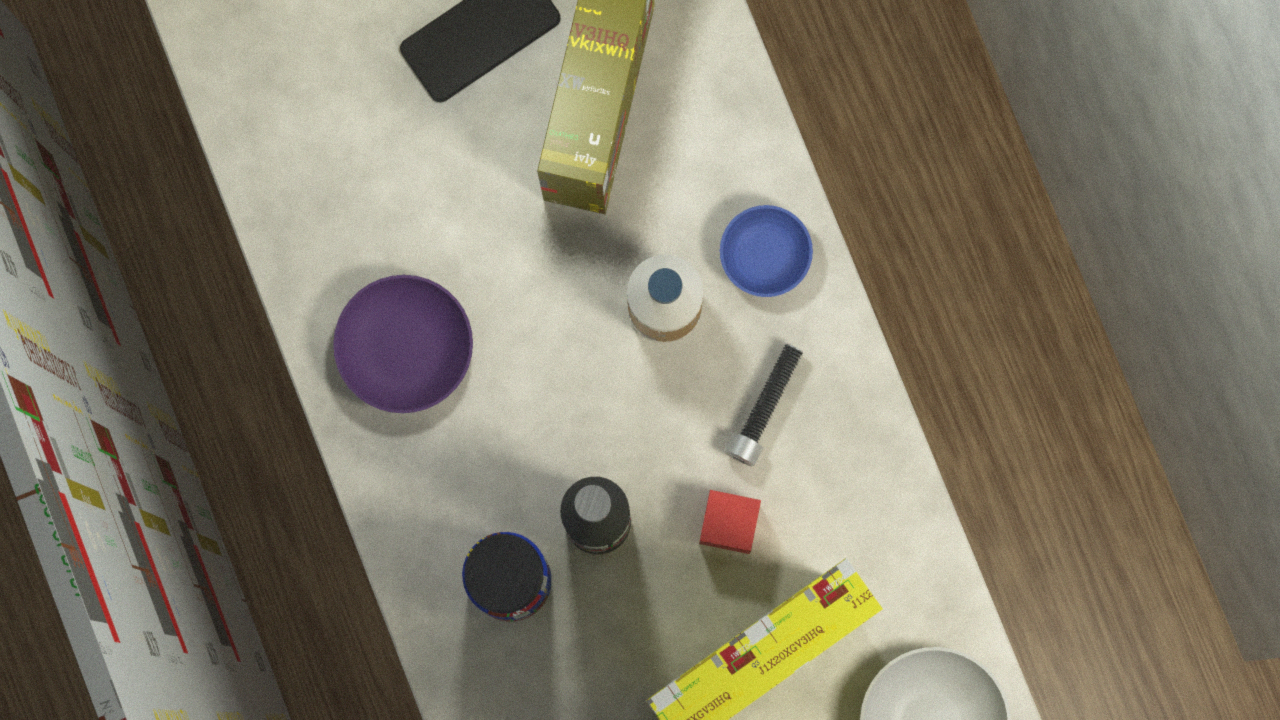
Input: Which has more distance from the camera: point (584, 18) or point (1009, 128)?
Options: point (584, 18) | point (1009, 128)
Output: point (1009, 128)
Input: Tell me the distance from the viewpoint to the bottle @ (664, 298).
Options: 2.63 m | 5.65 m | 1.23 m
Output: 2.63 m
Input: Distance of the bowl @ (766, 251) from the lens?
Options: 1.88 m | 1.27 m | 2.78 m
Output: 2.78 m
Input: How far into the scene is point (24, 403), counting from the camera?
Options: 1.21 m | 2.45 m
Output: 2.45 m
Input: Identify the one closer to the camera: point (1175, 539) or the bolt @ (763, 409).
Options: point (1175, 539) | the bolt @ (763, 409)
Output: the bolt @ (763, 409)
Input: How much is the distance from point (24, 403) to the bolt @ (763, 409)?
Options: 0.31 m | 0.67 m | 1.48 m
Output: 0.67 m
